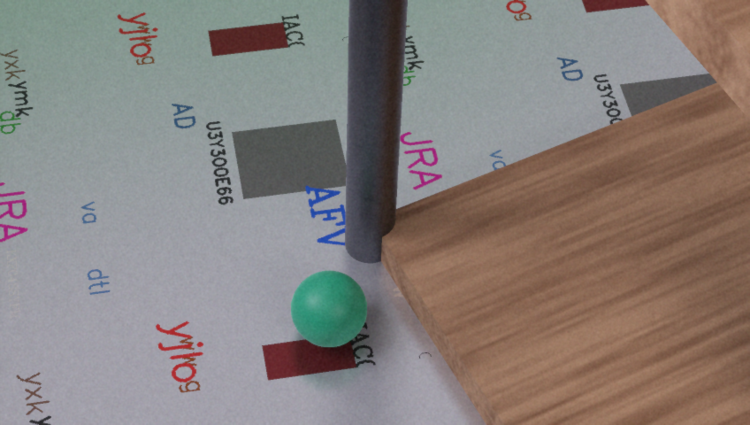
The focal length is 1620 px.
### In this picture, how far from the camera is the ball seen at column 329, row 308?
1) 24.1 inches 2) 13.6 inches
1)

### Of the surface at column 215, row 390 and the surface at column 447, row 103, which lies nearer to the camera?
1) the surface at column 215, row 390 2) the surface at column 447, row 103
1)

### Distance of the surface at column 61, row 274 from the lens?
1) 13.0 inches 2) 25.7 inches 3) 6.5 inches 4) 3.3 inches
2)

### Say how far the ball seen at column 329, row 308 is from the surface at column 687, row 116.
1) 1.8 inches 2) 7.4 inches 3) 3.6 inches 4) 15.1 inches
2)

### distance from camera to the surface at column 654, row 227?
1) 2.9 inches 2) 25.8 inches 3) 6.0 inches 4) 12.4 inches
2)

